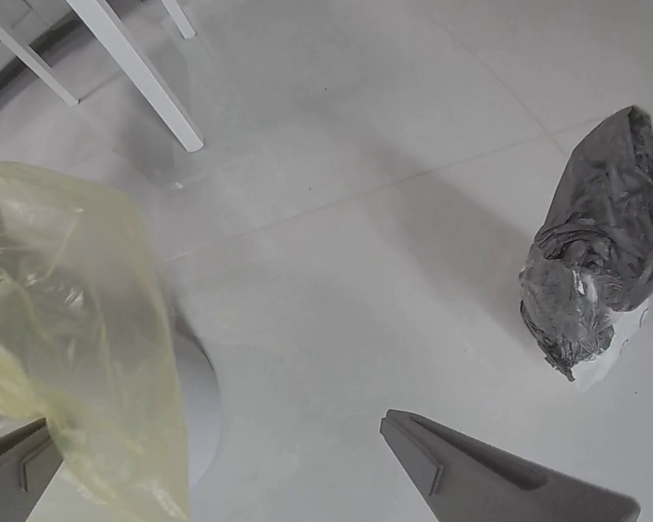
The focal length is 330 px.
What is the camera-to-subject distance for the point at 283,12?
50.4 cm

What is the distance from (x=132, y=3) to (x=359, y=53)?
90.9 centimetres

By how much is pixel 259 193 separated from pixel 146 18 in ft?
2.465

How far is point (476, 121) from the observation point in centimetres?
34.3

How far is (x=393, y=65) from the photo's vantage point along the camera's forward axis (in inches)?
15.60

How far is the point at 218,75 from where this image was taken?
18.33 inches

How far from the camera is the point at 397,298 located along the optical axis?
28.9 centimetres

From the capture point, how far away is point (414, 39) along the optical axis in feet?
1.342

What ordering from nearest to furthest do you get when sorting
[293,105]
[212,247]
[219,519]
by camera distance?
1. [219,519]
2. [212,247]
3. [293,105]

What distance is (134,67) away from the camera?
0.288m

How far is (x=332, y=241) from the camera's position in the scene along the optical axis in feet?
1.051

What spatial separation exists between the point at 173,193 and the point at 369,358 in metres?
0.305

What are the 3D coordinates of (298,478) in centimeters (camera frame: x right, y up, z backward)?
(-1.4, -17.9, -24.4)

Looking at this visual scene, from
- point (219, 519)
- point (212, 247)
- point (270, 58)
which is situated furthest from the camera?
point (270, 58)

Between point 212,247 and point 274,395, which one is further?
point 212,247

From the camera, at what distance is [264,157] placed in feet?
1.232

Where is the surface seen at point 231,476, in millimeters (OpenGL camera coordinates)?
(-72, -191, -249)

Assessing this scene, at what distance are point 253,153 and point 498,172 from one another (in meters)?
0.270

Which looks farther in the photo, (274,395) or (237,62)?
(237,62)

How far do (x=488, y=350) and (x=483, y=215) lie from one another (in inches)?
4.66

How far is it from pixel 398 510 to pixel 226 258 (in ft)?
0.918

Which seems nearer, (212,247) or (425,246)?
(425,246)

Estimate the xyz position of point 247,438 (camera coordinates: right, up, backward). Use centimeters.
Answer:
(-6.1, -15.7, -26.2)
